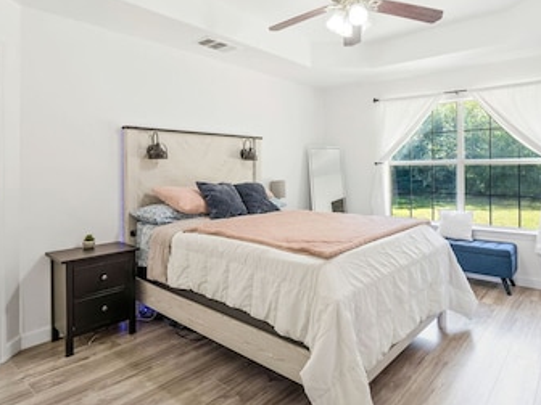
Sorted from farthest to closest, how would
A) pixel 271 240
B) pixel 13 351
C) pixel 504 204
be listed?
pixel 504 204
pixel 13 351
pixel 271 240

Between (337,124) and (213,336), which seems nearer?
(213,336)

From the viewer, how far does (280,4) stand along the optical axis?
3148 millimetres

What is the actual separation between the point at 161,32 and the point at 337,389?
2.99 m

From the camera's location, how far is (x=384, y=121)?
15.6ft

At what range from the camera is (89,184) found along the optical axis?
3.06 metres

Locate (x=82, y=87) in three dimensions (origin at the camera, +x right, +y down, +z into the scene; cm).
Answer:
(-150, -96, 294)

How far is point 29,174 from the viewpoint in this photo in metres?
2.73

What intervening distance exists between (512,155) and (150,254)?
3.88m

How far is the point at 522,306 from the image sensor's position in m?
3.34

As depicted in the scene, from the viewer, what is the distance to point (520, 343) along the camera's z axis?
268 cm

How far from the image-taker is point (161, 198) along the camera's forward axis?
3.37 metres

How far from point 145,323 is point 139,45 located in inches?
95.1

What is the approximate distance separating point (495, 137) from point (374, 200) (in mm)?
1641

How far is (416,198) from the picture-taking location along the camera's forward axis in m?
4.77

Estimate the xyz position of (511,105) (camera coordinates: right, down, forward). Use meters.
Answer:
(2.63, -1.08, 3.74)

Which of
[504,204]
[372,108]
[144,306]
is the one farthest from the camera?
[372,108]

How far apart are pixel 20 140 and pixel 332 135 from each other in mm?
3852

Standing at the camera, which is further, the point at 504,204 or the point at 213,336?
the point at 504,204

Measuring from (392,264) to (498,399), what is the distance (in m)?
0.88

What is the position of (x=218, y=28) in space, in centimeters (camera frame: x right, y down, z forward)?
(-46, -159, 313)

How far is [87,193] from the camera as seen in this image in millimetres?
3059
